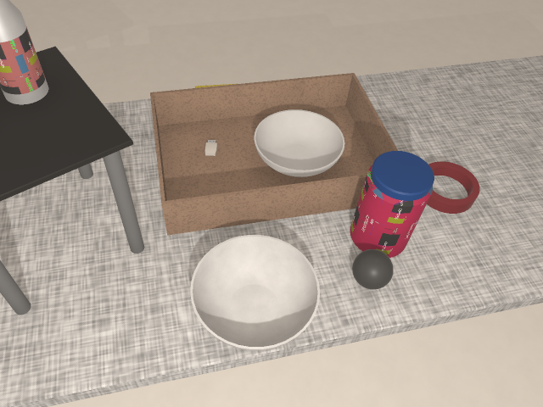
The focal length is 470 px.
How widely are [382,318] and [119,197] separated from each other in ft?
1.280

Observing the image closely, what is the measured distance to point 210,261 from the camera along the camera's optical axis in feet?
2.137

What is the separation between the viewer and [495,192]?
0.826 meters

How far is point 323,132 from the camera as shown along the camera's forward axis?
860 mm

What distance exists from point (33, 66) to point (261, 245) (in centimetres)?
36.7

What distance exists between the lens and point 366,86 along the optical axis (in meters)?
0.998

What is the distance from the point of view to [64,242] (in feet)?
2.319

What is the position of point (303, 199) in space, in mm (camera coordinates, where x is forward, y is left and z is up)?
(734, -49, 6)

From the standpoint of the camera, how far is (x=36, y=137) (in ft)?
1.728

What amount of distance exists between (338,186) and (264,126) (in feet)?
0.647

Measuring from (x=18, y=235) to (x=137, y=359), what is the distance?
284 mm

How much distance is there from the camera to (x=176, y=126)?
2.892 feet

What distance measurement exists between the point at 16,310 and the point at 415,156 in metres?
0.575

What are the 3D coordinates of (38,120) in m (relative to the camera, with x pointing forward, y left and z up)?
(0.545, 0.272, 0.097)

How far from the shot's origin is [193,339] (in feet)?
2.040

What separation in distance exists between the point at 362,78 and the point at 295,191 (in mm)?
422

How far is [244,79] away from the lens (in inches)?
87.15

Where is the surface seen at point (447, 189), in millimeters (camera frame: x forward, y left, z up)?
(823, -302, 24)
